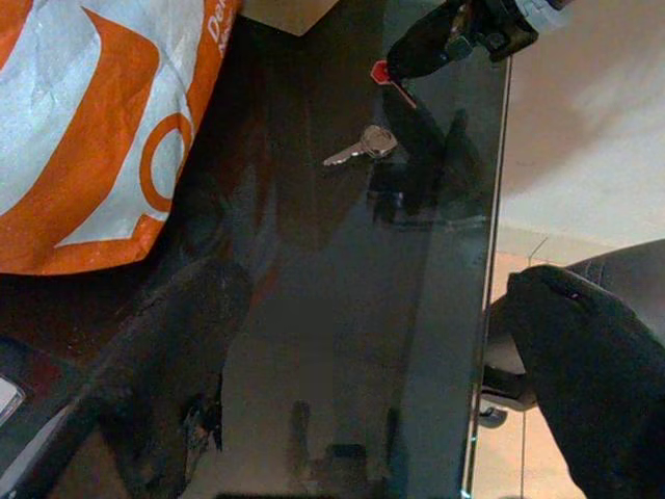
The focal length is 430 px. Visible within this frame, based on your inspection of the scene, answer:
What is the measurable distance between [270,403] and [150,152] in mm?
158

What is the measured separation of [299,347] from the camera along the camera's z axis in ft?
0.829

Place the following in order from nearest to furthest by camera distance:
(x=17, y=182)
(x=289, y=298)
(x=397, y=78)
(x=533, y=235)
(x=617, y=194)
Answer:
(x=17, y=182), (x=289, y=298), (x=397, y=78), (x=617, y=194), (x=533, y=235)

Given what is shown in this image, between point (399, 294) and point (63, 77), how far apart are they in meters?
0.207

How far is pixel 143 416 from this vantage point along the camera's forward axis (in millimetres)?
62

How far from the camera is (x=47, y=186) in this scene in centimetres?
18.9

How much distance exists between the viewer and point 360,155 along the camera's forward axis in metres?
0.314

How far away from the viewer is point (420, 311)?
0.868 feet

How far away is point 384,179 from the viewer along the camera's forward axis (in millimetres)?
306

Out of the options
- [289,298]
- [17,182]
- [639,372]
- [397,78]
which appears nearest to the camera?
[639,372]

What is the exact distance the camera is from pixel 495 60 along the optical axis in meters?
0.276

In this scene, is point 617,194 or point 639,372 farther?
point 617,194

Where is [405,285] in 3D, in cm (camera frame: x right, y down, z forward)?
(4.5, 2.2, 27.2)

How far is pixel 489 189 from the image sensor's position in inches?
12.08

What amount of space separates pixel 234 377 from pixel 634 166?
2.514 ft

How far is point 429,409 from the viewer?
240mm

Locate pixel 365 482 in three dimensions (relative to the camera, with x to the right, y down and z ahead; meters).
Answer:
(0.015, 0.122, 0.222)

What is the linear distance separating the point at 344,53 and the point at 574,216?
0.727 metres

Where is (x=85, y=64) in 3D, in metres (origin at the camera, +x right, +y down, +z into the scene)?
(-0.110, -0.082, 0.182)

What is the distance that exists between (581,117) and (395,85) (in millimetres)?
449

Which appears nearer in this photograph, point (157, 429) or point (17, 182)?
point (157, 429)
